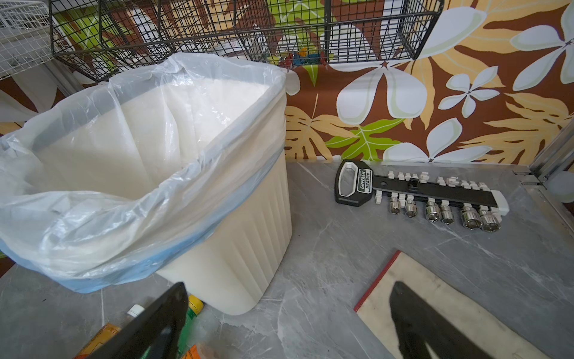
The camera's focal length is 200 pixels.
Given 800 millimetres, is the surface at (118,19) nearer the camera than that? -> yep
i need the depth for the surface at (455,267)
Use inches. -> roughly 13 inches
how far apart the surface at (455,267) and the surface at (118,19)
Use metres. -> roughly 0.80 metres
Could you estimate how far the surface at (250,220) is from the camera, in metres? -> roughly 0.22 metres
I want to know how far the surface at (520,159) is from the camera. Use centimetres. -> roughly 47 centimetres
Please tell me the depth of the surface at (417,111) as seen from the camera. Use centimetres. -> roughly 44 centimetres
